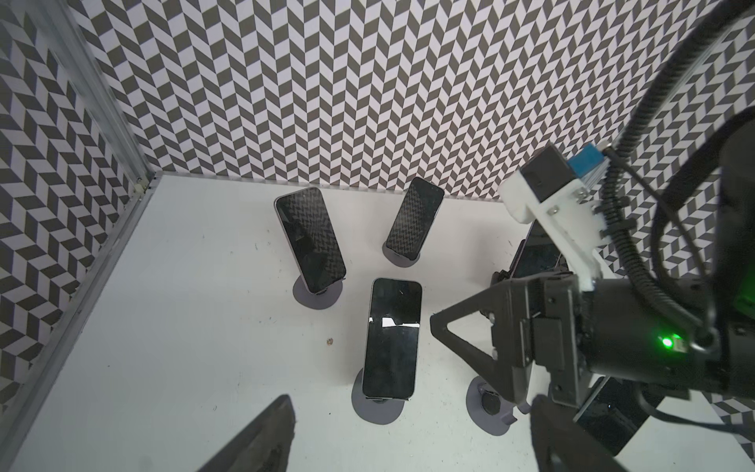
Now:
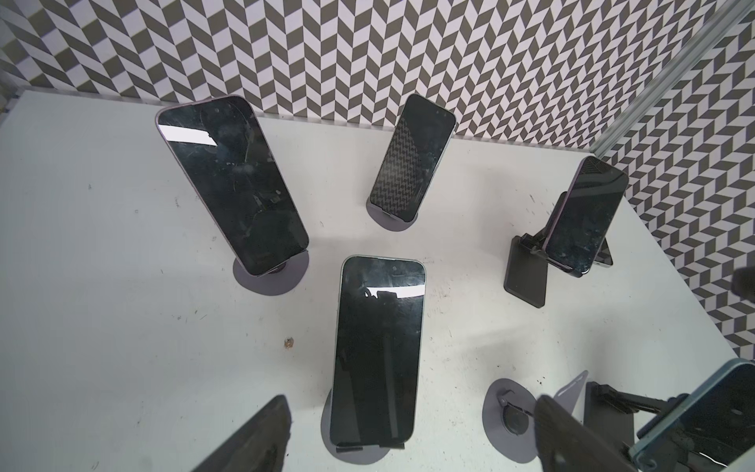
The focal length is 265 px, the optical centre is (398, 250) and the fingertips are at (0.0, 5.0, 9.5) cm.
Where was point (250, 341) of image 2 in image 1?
[304, 338]
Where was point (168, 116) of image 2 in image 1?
[281, 201]
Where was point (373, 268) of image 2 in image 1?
[389, 288]
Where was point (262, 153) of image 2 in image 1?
[325, 217]
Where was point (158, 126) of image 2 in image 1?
[275, 206]
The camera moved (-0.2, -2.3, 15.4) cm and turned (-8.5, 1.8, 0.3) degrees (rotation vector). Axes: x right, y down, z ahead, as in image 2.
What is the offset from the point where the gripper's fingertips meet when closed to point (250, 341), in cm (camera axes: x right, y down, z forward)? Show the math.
Same point in image 1: (304, 338)
Lens distortion: small
Corrected for the turn = (304, 338) rotated by (8.5, -1.8, -0.3) degrees = (299, 297)
Disparity in x = 299 - 250 = 49 px
Pixels from centre = 299 - 398 = -99 px
Depth = (focal length * move right - pixels from centre * move ahead) / disparity = (265 * (-0.2) - (-99) * 15.4) / 49 = (-53 - (-1524.6)) / 49 = 1471.6 / 49 = 30.0 cm
Right of the camera ~ -17.0 cm
Down from the camera ~ 9.6 cm
From the fingertips = (right, down, depth) - fingertips = (-17.0, 9.6, 30.0) - (0.0, 5.0, 9.5) = (-17.0, 4.6, 20.5) cm
Between the fingers? no
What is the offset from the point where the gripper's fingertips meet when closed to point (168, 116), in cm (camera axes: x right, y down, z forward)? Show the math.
Same point in image 1: (281, 201)
Lens distortion: small
Corrected for the turn = (281, 201) rotated by (8.5, -1.8, -0.3) degrees = (266, 158)
Disparity in x = 266 - 168 = 98 px
Pixels from centre = 266 - 398 = -132 px
Depth = (focal length * move right - pixels from centre * move ahead) / disparity = (265 * (-0.2) - (-132) * 15.4) / 98 = (-53 - (-2032.8)) / 98 = 1979.8 / 98 = 20.2 cm
Right of the camera ~ -17.7 cm
Down from the camera ~ -9.7 cm
From the fingertips = (right, down, depth) - fingertips = (-17.7, -9.7, 20.2) - (0.0, 5.0, 9.5) = (-17.7, -14.7, 10.7) cm
Between the fingers? no
